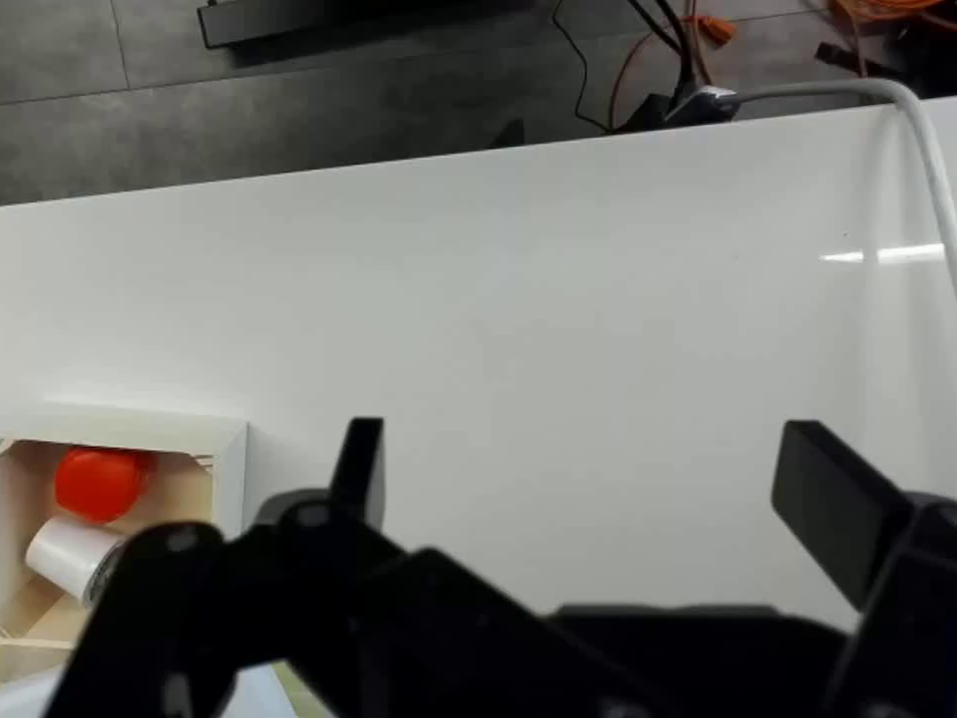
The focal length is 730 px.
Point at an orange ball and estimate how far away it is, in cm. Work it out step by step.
Location: (100, 484)
Edge pixels: (54, 483), (144, 490)
Size in pixels = √((144 − 54)² + (490 − 483)²) = 90 px
Actual size ≈ 5.1 cm
Distance = focal length × actual size / size in pixels = 730 × 5.1 / 90 = 41.4 cm
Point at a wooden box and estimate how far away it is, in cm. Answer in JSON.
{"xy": [230, 480], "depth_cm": 43.6}
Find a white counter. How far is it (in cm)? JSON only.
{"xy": [545, 300], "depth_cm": 46.1}
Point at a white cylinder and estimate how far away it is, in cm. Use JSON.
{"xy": [69, 556], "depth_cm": 44.3}
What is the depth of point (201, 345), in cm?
46.2
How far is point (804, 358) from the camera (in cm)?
47.1
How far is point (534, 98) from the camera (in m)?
1.260
